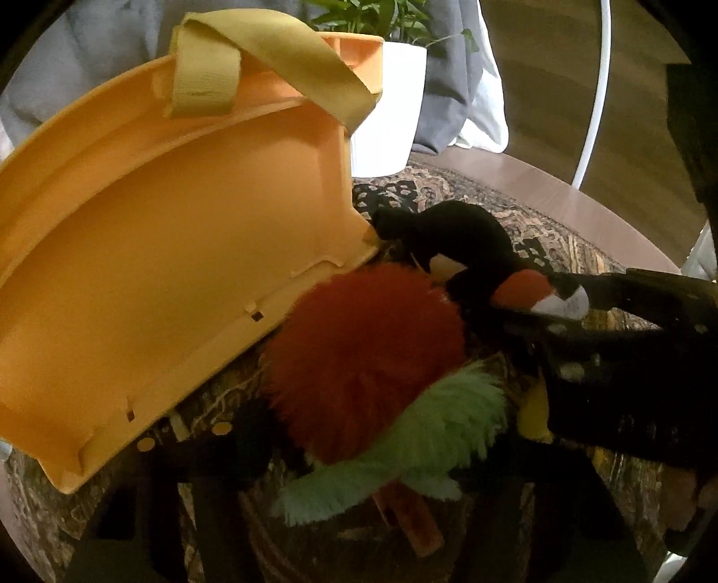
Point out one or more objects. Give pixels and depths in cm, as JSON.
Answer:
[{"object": "mouse plush", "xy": [466, 251], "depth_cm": 13.1}]

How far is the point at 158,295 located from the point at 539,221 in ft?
1.04

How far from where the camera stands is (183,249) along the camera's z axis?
0.09 m

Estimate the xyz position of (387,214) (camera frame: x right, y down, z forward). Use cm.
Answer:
(1.9, -5.5, 16.0)

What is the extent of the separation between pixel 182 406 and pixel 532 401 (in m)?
0.17

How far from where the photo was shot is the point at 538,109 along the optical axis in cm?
28.6

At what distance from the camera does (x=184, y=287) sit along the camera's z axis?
3.98 inches

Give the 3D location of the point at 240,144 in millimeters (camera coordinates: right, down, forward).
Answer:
(-42, -58, 81)

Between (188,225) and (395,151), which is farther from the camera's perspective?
(395,151)

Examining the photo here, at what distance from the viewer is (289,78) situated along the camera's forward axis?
65 mm

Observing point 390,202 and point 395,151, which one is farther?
point 395,151

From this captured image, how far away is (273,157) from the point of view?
0.316 ft

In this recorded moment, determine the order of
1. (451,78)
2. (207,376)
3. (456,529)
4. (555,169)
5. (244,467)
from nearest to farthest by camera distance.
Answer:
(244,467) < (456,529) < (207,376) < (451,78) < (555,169)

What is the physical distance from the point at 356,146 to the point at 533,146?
0.33m

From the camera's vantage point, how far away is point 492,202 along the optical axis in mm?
250

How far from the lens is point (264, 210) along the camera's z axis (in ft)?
0.37

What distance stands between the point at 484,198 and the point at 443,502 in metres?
0.28

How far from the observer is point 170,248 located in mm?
86
